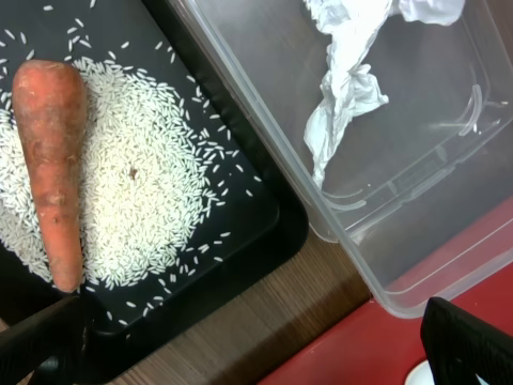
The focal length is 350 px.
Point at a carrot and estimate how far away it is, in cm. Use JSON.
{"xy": [48, 87], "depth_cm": 18.4}
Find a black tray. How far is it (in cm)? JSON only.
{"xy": [264, 218], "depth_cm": 25.6}
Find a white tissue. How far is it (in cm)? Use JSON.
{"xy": [350, 19], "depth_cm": 20.3}
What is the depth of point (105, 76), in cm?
22.0
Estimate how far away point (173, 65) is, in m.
0.226
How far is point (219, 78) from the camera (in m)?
0.229
